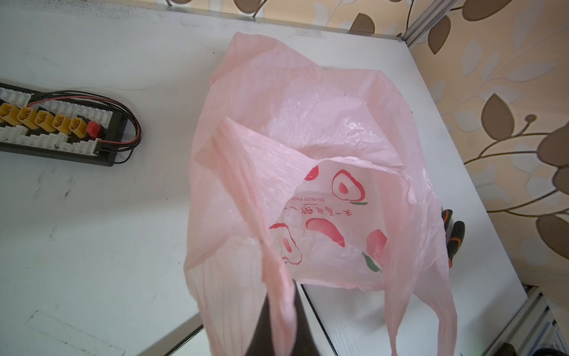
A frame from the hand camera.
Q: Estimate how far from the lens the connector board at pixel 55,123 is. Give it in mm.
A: Around 217 mm.
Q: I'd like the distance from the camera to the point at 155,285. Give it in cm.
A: The depth is 22.7 cm.
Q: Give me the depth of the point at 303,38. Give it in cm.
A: Depth: 44.0 cm.
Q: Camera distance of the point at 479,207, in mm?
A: About 499 mm.
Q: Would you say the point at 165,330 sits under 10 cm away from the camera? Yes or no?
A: No
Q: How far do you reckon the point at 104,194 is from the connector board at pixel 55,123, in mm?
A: About 84 mm.
